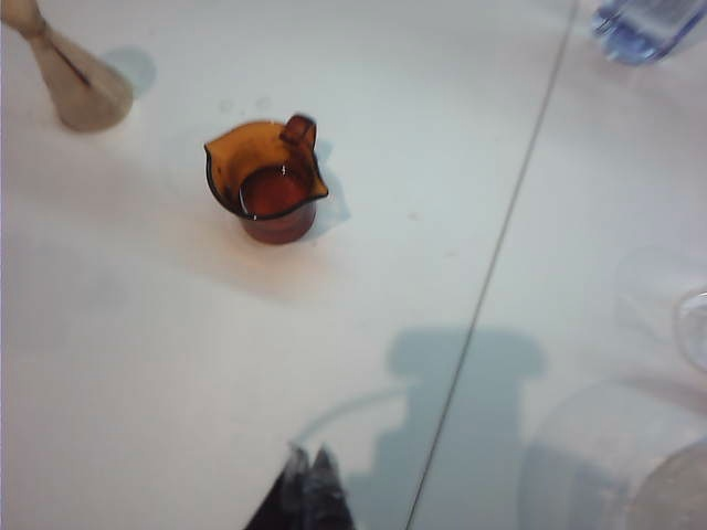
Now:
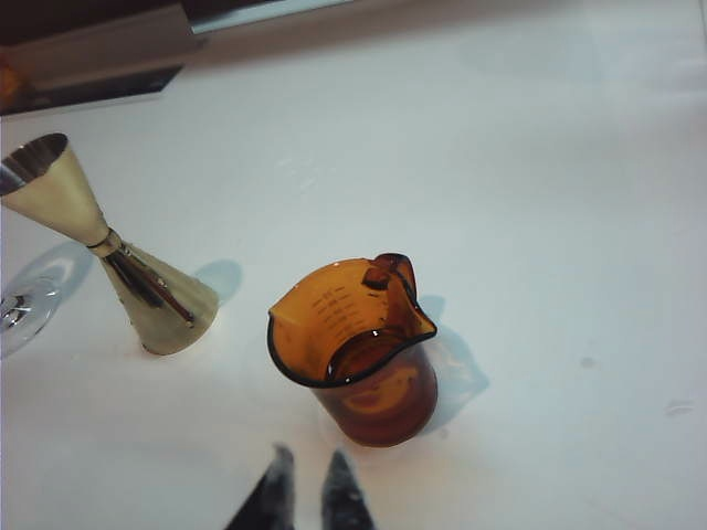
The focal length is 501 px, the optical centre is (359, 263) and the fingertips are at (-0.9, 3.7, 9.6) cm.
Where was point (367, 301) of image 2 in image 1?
[279, 149]
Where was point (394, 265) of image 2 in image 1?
[304, 133]
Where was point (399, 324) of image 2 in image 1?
[299, 170]
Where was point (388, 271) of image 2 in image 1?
[300, 136]
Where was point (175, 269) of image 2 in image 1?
[97, 61]
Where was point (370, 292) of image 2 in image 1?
[282, 144]
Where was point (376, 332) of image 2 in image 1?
[280, 169]
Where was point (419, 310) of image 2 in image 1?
[317, 171]
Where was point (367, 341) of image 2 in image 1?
[272, 175]
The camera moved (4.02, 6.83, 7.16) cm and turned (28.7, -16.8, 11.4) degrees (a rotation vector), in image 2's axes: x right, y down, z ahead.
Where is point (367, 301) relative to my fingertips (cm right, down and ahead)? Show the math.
Same point in image 1: (279, 149)
Lens distortion: small
Corrected for the turn = (279, 149) rotated by (-28.7, 16.8, -11.4) degrees = (434, 409)
Shift in y = 409 - 301 = 108 px
Pixels from centre = 409 - 263 = 146 px
Depth = (focal length × move down - pixels from centre × move ahead) / shift = (501 × 6.83 - 146 × 7.16) / 108 = (3421.83 - 1045.36) / 108 = 2376.47 / 108 = 22.0 cm
Right of the camera = (x - centre x) × depth / focal length = (367 - 359) × 22.0 / 501 = 0.4 cm
Down from the camera = (y - centre y) × depth / focal length = (301 - 263) × 22.0 / 501 = 1.7 cm
Offset = (right, down, depth) - fingertips = (0.4, 1.7, 22.0) - (-0.9, 3.7, 9.6) = (1.3, -2.0, 12.4) cm
Between the fingers? no
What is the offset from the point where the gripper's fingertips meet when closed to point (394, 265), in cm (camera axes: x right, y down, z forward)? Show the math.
Same point in image 1: (304, 133)
Lens distortion: small
Corrected for the turn = (304, 133) rotated by (-28.7, 16.8, -11.4) degrees = (455, 388)
Shift in y = 388 - 265 = 123 px
Pixels from centre = 388 - 263 = 125 px
Depth = (focal length × move down - pixels from centre × move ahead) / shift = (501 × 6.83 - 125 × 7.16) / 123 = (3421.83 - 895) / 123 = 2526.83 / 123 = 20.5 cm
Right of the camera = (x - centre x) × depth / focal length = (394 - 359) × 20.5 / 501 = 1.4 cm
Down from the camera = (y - centre y) × depth / focal length = (265 - 263) × 20.5 / 501 = 0.1 cm
Offset = (right, down, depth) - fingertips = (1.4, 0.1, 20.5) - (-0.9, 3.7, 9.6) = (2.3, -3.6, 10.9) cm
Between the fingers? no
